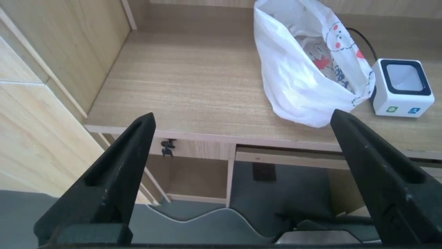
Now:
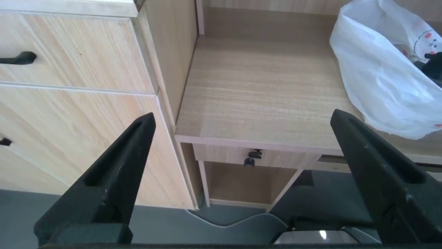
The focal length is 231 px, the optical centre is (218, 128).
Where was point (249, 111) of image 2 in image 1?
[162, 102]
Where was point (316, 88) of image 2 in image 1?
[235, 79]
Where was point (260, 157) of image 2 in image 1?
[173, 147]
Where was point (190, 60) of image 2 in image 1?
[115, 54]
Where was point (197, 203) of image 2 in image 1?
[154, 198]
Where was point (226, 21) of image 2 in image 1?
[162, 17]
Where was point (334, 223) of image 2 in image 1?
[293, 218]
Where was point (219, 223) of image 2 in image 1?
[179, 218]
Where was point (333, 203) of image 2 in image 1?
[294, 198]
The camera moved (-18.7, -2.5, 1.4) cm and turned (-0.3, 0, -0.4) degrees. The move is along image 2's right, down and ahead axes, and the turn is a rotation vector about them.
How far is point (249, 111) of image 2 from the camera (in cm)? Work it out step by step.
Same point in image 1: (162, 102)
Lens distortion: small
Without the rotation = (162, 102) rotated by (0.3, 0, 0.4) degrees = (162, 100)
Parallax in x = 162 - 249 = -87 px
Pixels from centre = 162 - 218 = -56 px
Depth = (focal length * move right - pixels from centre * move ahead) / parallax = (231 * (-18.7) - (-56) * 1.4) / (-87) = (-4319.7 - (-78.4)) / (-87) = -4241.3 / (-87) = 48.8 cm
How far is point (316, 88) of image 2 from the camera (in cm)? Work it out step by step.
Same point in image 1: (235, 79)
Lens distortion: small
Without the rotation = (235, 79) rotated by (0.3, 0, 0.4) degrees = (235, 78)
Parallax in x = 235 - 316 = -81 px
Pixels from centre = 235 - 218 = 17 px
Depth = (focal length * move right - pixels from centre * move ahead) / parallax = (231 * (-18.7) - 17 * 1.4) / (-81) = (-4319.7 - 23.8) / (-81) = -4343.5 / (-81) = 53.6 cm
